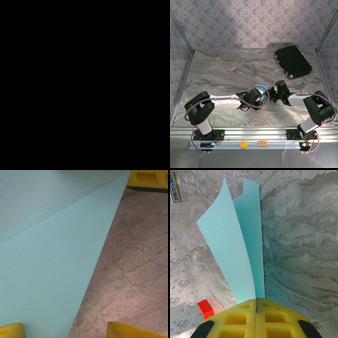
how do i move the hand so it points straight at the light-blue paper near (26, 267), left/right and up/down Answer: 0.7 in left, 1.2 in up
In this picture, how far from the camera is the light-blue paper near (26, 267)? Answer: About 3.6 in
